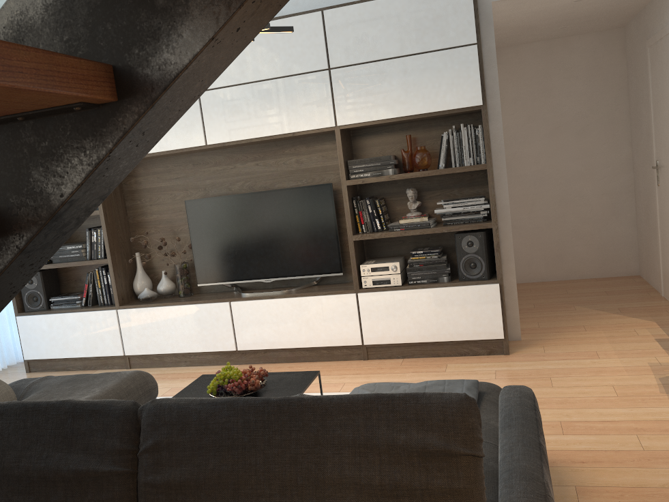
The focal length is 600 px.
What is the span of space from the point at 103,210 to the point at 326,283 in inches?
73.4

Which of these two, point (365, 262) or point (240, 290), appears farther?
point (240, 290)

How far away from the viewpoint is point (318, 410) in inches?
42.0

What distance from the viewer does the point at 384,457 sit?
102 cm

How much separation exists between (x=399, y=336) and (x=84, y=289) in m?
2.67

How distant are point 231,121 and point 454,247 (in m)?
1.87

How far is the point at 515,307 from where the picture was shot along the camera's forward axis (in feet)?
14.4

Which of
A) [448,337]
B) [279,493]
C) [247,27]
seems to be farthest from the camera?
[448,337]

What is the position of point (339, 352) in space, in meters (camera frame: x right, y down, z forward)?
(0.04, 0.75, 4.47)

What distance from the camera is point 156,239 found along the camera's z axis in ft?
16.6

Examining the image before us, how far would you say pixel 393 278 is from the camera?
14.1 feet

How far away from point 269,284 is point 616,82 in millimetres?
3857

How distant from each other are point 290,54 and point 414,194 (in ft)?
4.26

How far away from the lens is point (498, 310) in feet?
13.4

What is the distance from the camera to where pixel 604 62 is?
579cm

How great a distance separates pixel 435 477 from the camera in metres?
0.98

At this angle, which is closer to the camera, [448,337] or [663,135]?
[448,337]

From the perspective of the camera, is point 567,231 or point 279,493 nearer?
point 279,493

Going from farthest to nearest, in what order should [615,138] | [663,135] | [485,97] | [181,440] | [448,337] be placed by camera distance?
[615,138], [663,135], [448,337], [485,97], [181,440]

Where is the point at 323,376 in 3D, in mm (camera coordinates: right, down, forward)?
(-75, 867, 4196)

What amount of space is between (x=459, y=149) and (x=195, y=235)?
2.16 metres

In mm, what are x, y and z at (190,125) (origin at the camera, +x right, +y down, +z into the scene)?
(-1063, -925, 4471)

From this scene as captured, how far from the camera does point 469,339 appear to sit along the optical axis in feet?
13.7
